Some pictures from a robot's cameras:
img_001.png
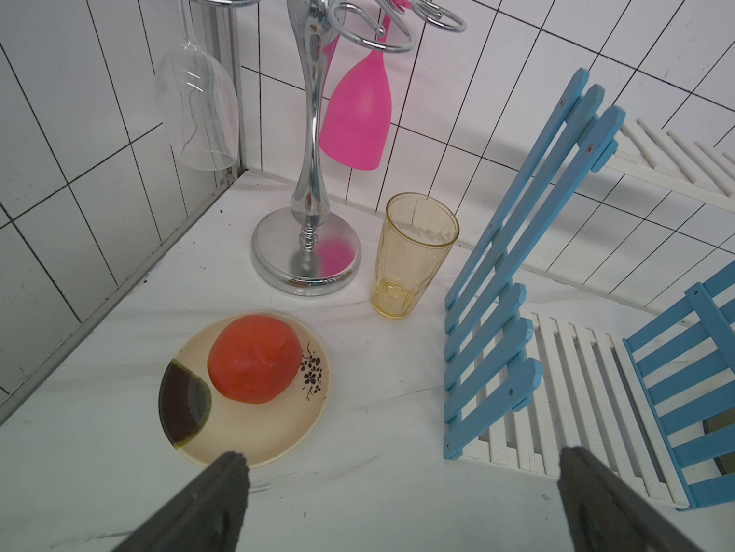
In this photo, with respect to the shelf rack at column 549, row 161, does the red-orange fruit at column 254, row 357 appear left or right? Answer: left
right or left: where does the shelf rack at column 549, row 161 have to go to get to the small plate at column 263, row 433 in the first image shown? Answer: left
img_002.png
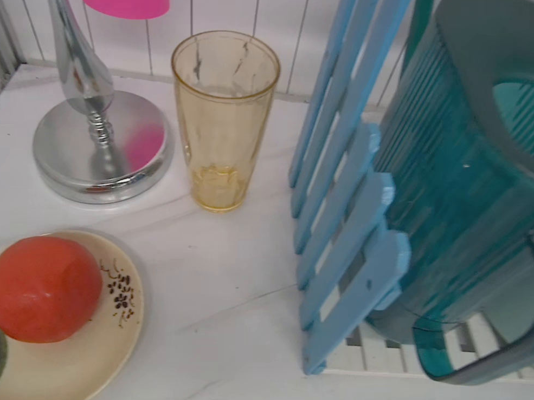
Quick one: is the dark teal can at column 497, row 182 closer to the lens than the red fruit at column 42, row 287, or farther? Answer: closer
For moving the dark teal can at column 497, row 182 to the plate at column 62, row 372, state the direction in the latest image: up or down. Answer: down
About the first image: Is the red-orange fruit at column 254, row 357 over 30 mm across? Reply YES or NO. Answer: YES
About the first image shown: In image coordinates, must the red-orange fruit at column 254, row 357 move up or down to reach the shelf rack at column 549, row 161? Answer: up
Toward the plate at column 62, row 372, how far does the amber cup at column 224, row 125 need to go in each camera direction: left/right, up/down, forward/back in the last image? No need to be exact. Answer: 124 mm left, then 176 mm down, then 7 mm forward
